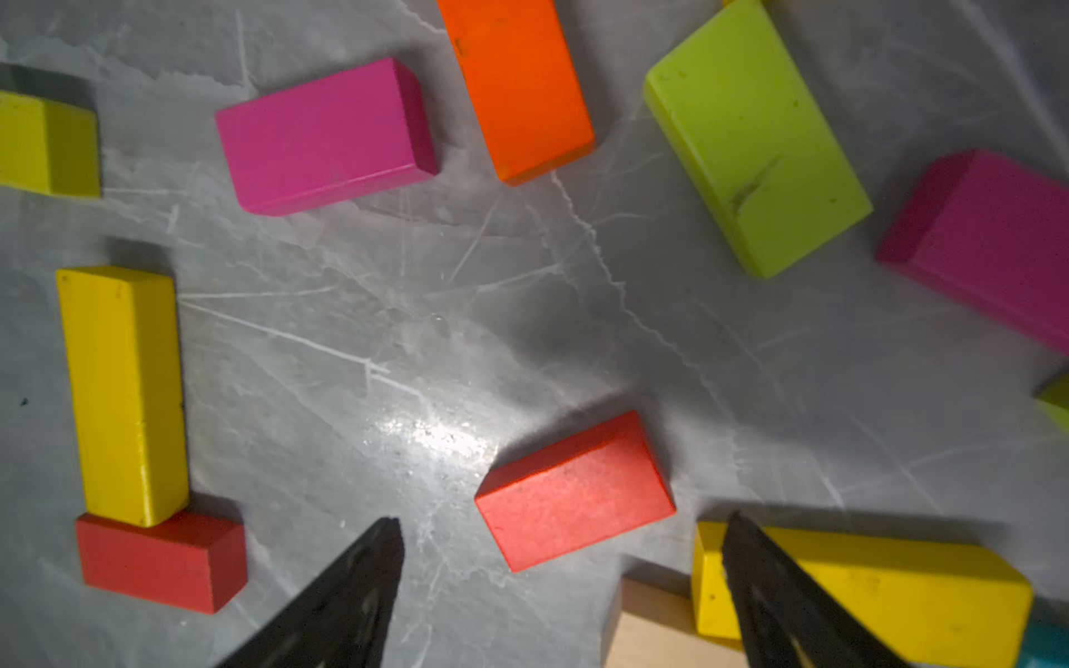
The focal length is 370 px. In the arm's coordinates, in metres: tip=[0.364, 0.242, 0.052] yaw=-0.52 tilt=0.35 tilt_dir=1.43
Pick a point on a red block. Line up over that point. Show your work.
Red block: pixel (584, 490)
Going straight down, the gripper lands at: (558, 485)
Gap right in the picture ≈ 0.009 m
Gap up in the picture ≈ -0.001 m
Picture right, in the arm's axes = (cos(yaw), sin(yaw)) = (cos(-0.52), sin(-0.52)) = (0.868, -0.497)
Picture up, in the arm's axes = (-sin(yaw), cos(yaw)) = (0.497, 0.868)
Move = gap right * picture right + gap up * picture up = 0.009 * (0.868, -0.497) + (-0.001) * (0.497, 0.868) = (0.007, -0.005) m
Goal = tip + move = (0.364, 0.242) + (0.007, -0.005) = (0.371, 0.237) m
Distance to move = sqrt(0.007^2 + (-0.005)^2) = 0.009 m
Lined up already (within 0.02 m)? 0.009 < 0.02, so yes
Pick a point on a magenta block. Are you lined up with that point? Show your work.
Magenta block: pixel (328, 142)
Going straight down, the gripper lands at: (558, 485)
Gap right in the picture ≈ -0.069 m
Gap up in the picture ≈ 0.099 m
Picture right, in the arm's axes = (cos(yaw), sin(yaw)) = (cos(-0.52), sin(-0.52)) = (0.868, -0.497)
Picture up, in the arm's axes = (-sin(yaw), cos(yaw)) = (0.497, 0.868)
Move = gap right * picture right + gap up * picture up = -0.069 * (0.868, -0.497) + 0.099 * (0.497, 0.868) = (-0.011, 0.120) m
Goal = tip + move = (0.364, 0.242) + (-0.011, 0.120) = (0.353, 0.362) m
Distance to move = sqrt((-0.011)^2 + 0.120^2) = 0.121 m
Lined up (within 0.02 m)? 0.121 >= 0.02, so no
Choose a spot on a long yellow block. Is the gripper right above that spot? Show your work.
Long yellow block: pixel (117, 304)
Going straight down, the gripper lands at: (558, 485)
Gap right in the picture ≈ -0.154 m
Gap up in the picture ≈ 0.052 m
Picture right, in the arm's axes = (cos(yaw), sin(yaw)) = (cos(-0.52), sin(-0.52)) = (0.868, -0.497)
Picture up, in the arm's axes = (-sin(yaw), cos(yaw)) = (0.497, 0.868)
Move = gap right * picture right + gap up * picture up = -0.154 * (0.868, -0.497) + 0.052 * (0.497, 0.868) = (-0.108, 0.122) m
Goal = tip + move = (0.364, 0.242) + (-0.108, 0.122) = (0.256, 0.364) m
Distance to move = sqrt((-0.108)^2 + 0.122^2) = 0.163 m
Lined up (within 0.02 m)? 0.163 >= 0.02, so no
